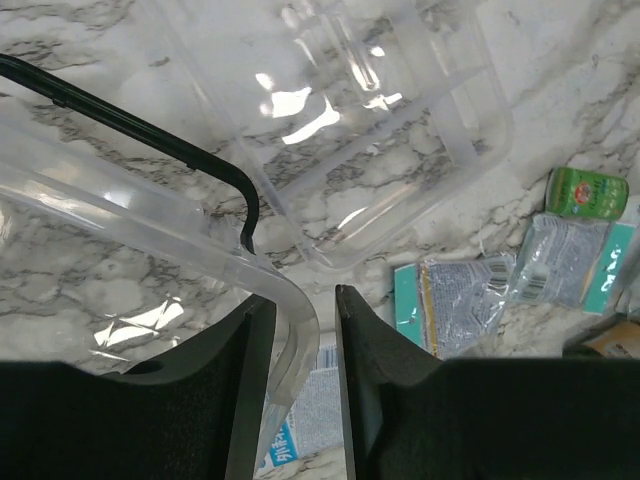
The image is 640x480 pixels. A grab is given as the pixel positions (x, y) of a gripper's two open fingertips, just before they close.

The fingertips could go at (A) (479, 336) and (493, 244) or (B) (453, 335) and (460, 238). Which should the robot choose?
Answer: A

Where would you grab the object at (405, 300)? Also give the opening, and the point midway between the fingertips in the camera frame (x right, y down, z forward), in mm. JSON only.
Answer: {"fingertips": [[468, 349], [486, 237]], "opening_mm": 89, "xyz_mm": [115, 38, 293]}

